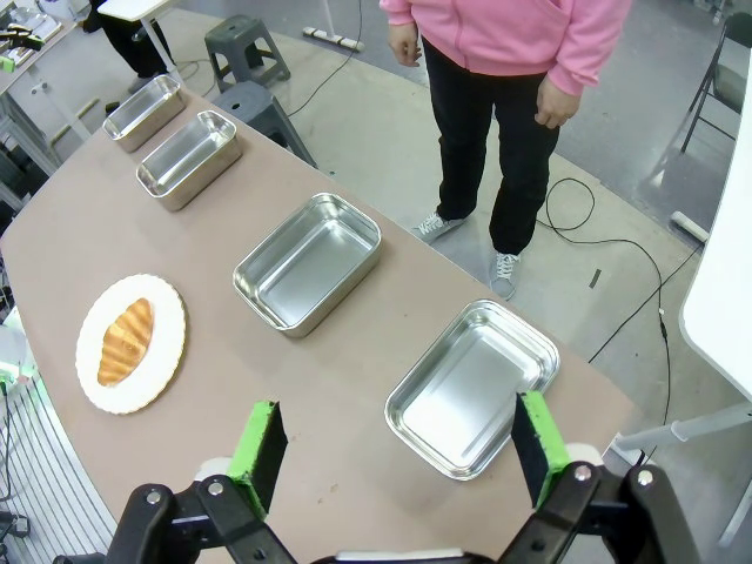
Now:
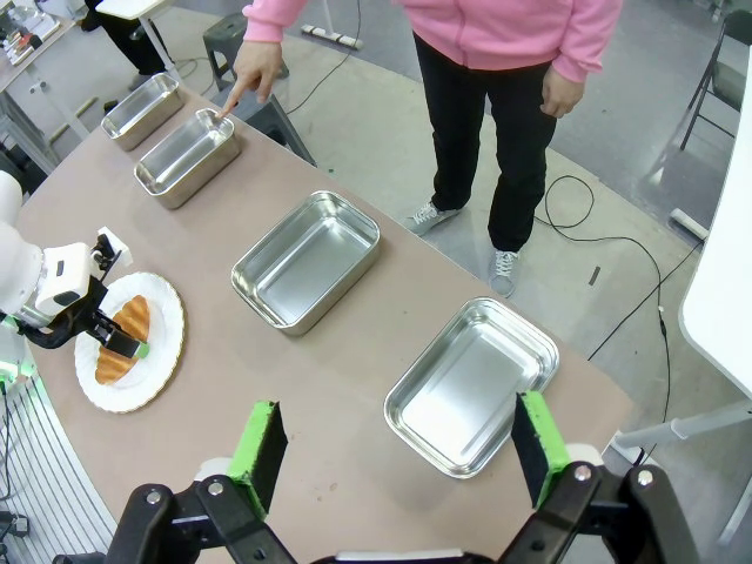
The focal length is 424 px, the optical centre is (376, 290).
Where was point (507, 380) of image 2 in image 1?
[507, 382]
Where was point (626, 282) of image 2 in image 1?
[627, 285]
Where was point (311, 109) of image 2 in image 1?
[313, 112]
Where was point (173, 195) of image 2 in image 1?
[175, 197]
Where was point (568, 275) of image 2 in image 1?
[568, 278]
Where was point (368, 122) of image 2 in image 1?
[369, 125]
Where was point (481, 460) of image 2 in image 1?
[481, 461]
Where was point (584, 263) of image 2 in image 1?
[585, 266]
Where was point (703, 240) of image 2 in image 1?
[703, 242]
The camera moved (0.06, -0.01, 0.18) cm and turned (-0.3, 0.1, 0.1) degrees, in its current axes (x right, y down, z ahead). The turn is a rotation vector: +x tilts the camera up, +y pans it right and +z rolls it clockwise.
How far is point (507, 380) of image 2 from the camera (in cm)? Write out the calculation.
In image 1: (507, 382)
Lens distortion: small
Corrected for the turn = (507, 382) rotated by (0.3, -0.1, -0.1) degrees = (506, 379)
Shift in x = 506 − 507 = -1 px, too small to triangulate
Estimated depth ≈ 48.7 cm
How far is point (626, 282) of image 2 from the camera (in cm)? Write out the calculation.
In image 1: (627, 285)
Lens distortion: too large to triangulate
Estimated depth ≈ 143.3 cm
